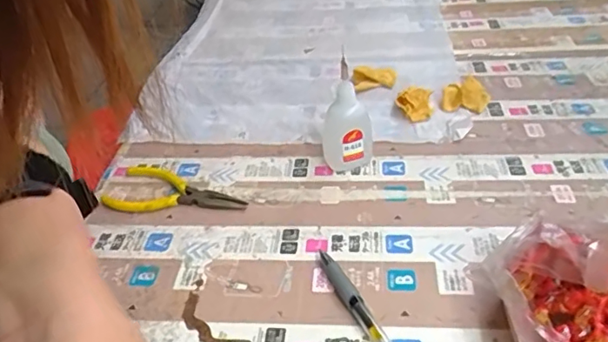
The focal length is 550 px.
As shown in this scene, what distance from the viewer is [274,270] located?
1.349ft

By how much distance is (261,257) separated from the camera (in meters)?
0.425

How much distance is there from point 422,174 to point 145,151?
0.271 metres

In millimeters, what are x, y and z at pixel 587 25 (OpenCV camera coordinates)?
(372, -191, 725)

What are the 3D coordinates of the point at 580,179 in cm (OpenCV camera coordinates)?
(23.3, 0.7, 46.4)

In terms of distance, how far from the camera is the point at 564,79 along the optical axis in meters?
0.608

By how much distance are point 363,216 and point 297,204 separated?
59mm

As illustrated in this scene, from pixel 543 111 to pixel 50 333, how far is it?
0.515 metres

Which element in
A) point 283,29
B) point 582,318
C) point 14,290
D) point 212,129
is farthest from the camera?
point 283,29

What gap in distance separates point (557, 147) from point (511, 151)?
43 millimetres

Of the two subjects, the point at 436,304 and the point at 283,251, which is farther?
the point at 283,251

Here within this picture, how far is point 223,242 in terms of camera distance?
0.439m

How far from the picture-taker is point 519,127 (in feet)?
1.770

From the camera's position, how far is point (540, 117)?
557 millimetres

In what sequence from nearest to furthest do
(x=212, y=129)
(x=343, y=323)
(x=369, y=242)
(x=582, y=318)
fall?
(x=582, y=318) < (x=343, y=323) < (x=369, y=242) < (x=212, y=129)

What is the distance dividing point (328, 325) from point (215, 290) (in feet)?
0.291

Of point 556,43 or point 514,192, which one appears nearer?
point 514,192

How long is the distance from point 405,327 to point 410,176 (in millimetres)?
166

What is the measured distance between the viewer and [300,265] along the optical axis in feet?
1.349

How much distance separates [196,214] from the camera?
468 millimetres

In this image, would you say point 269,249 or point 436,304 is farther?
point 269,249

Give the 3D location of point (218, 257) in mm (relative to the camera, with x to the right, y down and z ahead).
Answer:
(-66, 67, 426)

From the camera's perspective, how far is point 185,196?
482 millimetres
